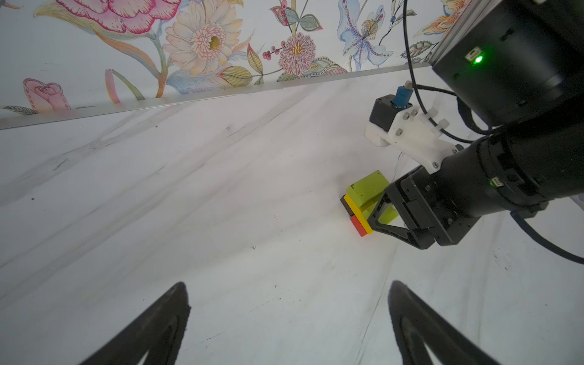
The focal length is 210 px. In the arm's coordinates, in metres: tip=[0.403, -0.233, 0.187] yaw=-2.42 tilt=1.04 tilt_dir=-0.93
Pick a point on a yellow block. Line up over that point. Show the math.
Yellow block: pixel (357, 213)
Where the gripper would land: (265, 309)
Error right in the image ≈ 0.125 m
Error up in the image ≈ 0.110 m
Image right, in the arm's axes = (cos(yaw), sin(yaw)) = (cos(-2.42), sin(-2.42)) = (-0.751, -0.661)
Image up, in the arm's axes = (-sin(yaw), cos(yaw)) = (0.661, -0.751)
Move = error right × image right + error up × image up = 0.125 × (-0.751, -0.661) + 0.110 × (0.661, -0.751) = (-0.021, -0.165) m
New position = tip + move = (0.403, -0.233) + (-0.021, -0.165) = (0.382, -0.398) m
Distance to move = √((-0.021)² + (-0.165)²) = 0.166 m
Lined up to begin with (within 0.02 m)? 0.166 ≥ 0.02, so no
